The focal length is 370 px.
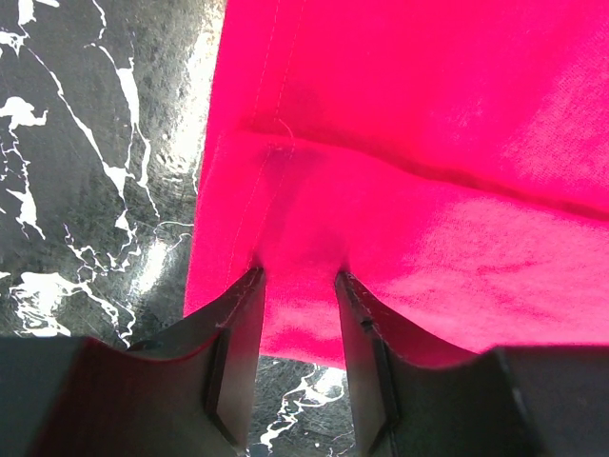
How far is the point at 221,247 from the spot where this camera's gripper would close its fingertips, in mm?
34

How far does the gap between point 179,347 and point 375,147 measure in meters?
0.084

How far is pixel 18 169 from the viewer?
0.131m

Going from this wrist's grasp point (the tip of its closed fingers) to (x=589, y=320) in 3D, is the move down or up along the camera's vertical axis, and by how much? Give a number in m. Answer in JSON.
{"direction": "down", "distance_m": 0.018}

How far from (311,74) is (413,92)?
3.1 cm

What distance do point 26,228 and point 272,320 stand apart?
0.350ft

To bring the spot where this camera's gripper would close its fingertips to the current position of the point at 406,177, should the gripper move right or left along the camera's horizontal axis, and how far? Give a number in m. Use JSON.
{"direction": "right", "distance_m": 0.036}

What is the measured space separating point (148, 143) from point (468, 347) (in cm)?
16.3

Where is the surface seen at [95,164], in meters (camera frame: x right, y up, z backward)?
(-0.074, 0.024, -0.129)

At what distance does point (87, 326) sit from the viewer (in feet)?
0.585

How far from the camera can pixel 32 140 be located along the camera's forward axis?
0.125 m

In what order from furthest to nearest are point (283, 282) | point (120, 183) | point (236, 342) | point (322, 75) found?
point (283, 282)
point (120, 183)
point (322, 75)
point (236, 342)

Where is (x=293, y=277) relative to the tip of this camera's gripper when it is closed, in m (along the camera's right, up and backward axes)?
(-0.003, 0.001, -0.003)

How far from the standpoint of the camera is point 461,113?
0.370ft

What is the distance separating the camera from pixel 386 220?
135mm

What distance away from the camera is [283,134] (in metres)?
0.118

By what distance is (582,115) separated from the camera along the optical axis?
11.0cm

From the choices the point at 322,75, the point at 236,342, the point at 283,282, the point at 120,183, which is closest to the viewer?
the point at 236,342

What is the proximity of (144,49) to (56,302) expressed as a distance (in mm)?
126

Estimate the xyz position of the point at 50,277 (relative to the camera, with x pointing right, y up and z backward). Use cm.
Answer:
(-11.2, -2.0, -16.1)

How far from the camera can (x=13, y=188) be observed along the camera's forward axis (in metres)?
0.136

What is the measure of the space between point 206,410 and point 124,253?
0.107m

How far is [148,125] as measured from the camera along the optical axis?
0.120 meters

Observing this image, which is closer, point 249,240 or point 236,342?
point 236,342

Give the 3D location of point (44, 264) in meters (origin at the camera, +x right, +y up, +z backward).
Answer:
(-0.112, -0.014, -0.156)
